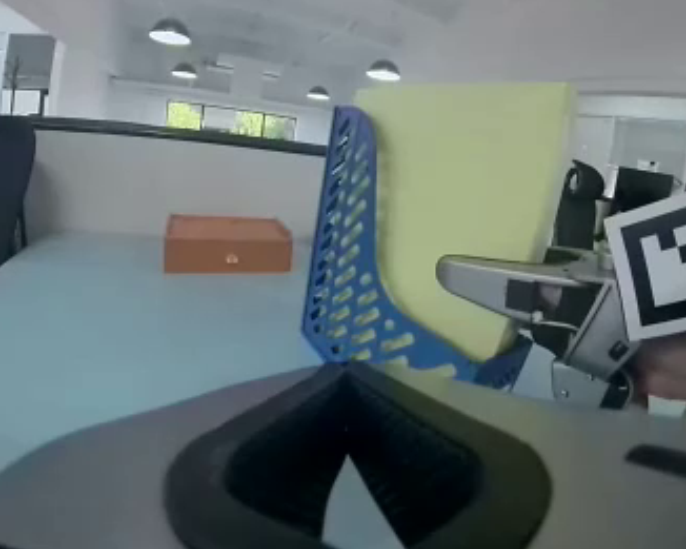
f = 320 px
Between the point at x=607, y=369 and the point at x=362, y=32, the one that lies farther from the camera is the point at x=362, y=32.
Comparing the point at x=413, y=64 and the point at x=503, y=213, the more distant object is the point at x=413, y=64.
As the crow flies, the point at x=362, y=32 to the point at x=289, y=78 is 6 ft.
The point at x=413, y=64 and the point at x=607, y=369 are 19 ft apart.
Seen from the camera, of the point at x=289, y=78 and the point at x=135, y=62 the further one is the point at x=289, y=78.
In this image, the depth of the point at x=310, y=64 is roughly 18 ft.
